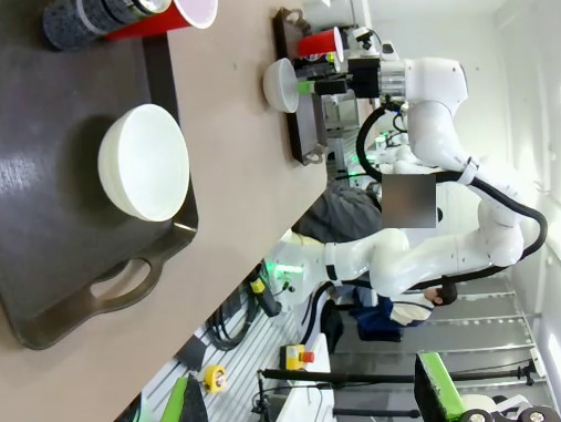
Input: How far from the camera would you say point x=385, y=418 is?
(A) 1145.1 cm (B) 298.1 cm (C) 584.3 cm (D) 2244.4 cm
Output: B
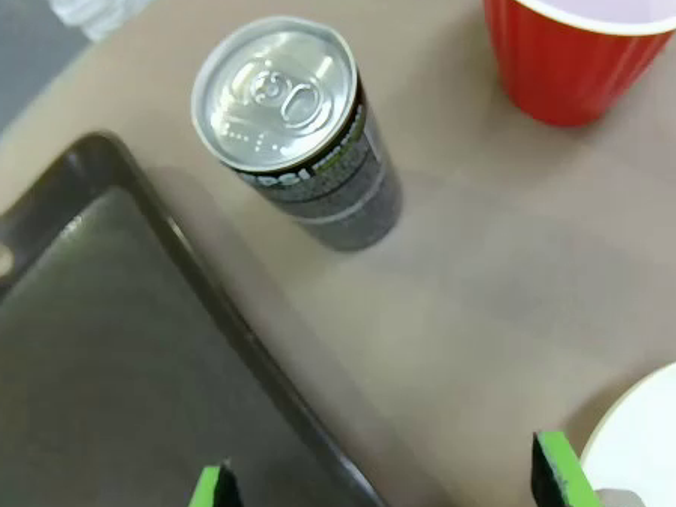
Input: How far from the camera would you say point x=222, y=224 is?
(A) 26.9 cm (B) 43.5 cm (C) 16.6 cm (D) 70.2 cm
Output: A
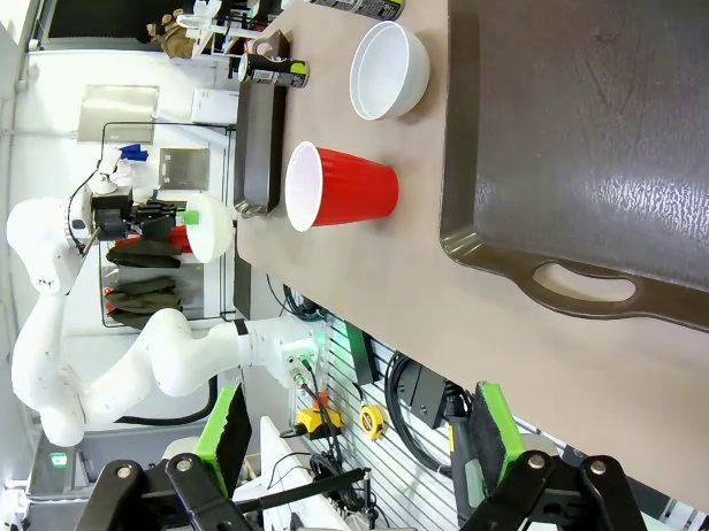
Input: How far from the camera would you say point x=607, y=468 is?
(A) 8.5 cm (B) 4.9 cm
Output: A
